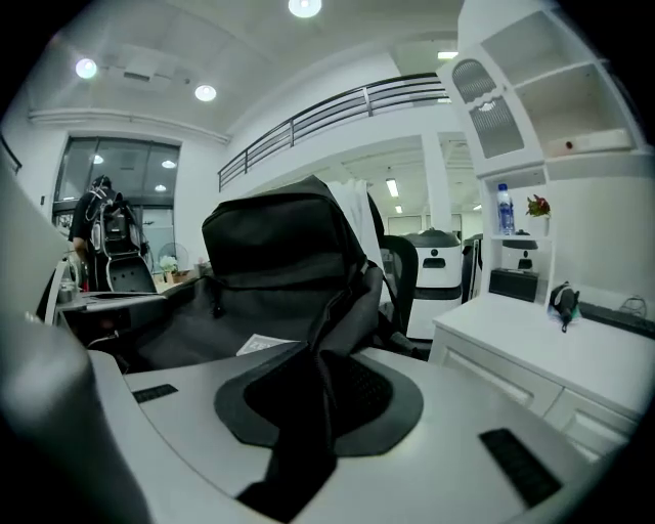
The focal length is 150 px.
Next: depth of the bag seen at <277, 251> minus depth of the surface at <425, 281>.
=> around -35.6 inches
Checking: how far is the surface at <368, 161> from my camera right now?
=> around 102.8 inches
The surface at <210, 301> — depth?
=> around 6.8 inches
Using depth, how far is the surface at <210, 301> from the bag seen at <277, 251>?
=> around 4.5 inches
